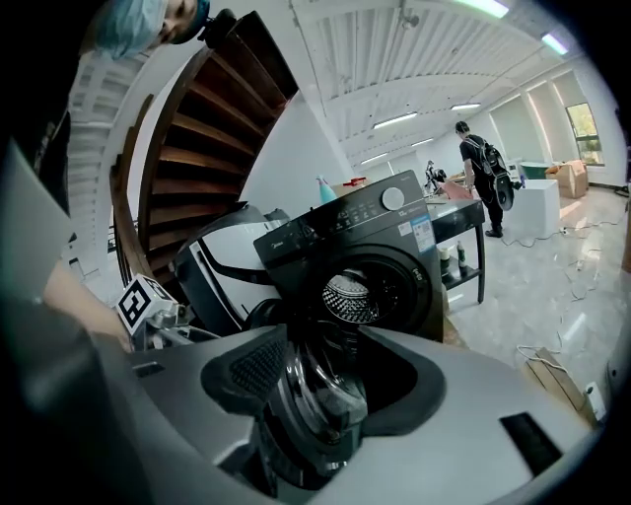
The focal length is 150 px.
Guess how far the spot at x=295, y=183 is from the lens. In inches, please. 69.7
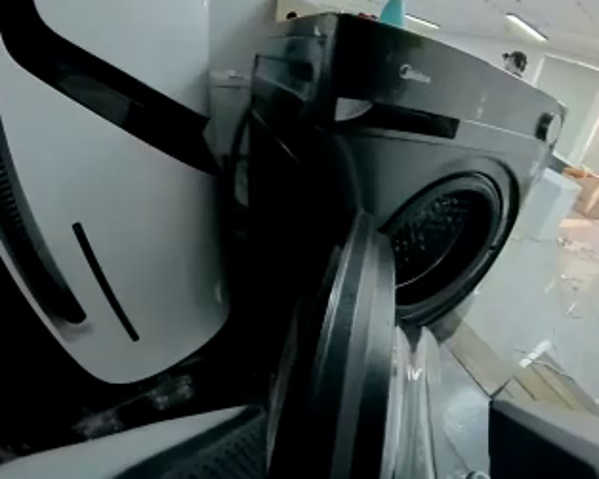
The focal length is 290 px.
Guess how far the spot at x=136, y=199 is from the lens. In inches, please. 16.5
